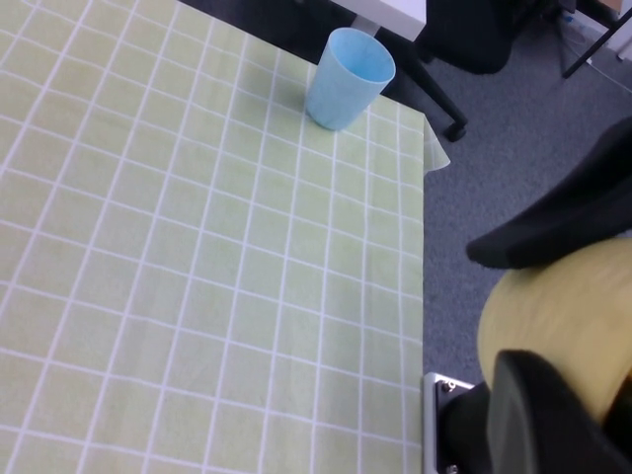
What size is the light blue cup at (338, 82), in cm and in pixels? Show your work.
Physical size: about 11.4 cm
Endpoints: (310, 115), (375, 40)
Size in the image = sqrt((375 - 310)^2 + (115 - 40)^2) = 99 px
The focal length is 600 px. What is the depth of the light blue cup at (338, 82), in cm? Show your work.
Distance from the camera = focal length * physical size / size in the image = 600 * 11.4 / 99 = 69.1 cm
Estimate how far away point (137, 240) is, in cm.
52.6
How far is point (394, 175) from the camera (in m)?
0.731
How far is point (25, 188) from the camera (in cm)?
51.0
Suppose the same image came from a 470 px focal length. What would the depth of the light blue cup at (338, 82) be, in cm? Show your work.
Distance from the camera = focal length * physical size / size in the image = 470 * 11.4 / 99 = 54.1 cm
